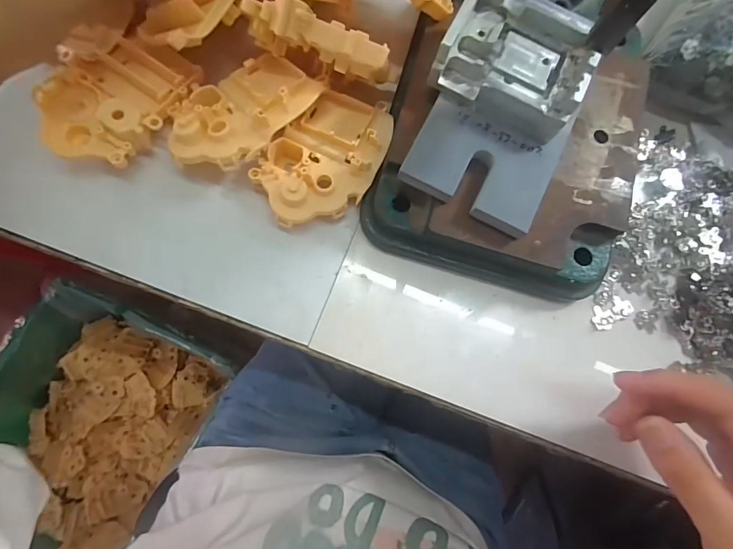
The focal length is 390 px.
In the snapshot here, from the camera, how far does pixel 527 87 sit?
20.9 centimetres

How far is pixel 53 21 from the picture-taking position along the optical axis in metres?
0.209

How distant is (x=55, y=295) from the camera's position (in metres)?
0.786

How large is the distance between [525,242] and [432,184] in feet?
0.210

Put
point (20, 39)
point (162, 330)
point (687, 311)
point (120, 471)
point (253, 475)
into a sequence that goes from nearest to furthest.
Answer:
point (20, 39)
point (687, 311)
point (253, 475)
point (162, 330)
point (120, 471)

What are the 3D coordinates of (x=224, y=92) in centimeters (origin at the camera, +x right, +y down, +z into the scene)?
(-9.0, -11.7, 25.0)

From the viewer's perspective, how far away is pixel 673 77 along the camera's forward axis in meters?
0.269

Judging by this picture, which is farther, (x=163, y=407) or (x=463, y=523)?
(x=163, y=407)

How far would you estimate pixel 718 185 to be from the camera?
0.895ft

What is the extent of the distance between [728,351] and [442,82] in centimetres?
26.1

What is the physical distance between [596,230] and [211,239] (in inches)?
9.77

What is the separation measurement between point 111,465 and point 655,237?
1.057 m

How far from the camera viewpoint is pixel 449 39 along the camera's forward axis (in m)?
0.200

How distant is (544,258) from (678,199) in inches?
5.44

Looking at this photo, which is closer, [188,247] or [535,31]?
[535,31]

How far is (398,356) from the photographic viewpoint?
25.3 cm

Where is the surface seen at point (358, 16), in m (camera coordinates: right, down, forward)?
(-0.006, -0.192, 0.285)

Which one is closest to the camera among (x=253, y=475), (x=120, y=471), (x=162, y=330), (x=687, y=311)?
(x=687, y=311)

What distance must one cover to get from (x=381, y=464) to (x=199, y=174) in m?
0.283

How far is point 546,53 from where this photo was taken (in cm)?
21.3

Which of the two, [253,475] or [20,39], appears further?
[253,475]

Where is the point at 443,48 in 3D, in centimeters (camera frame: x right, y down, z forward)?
(4.1, -12.1, 20.3)

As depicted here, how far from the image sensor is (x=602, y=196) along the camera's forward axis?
0.765 feet
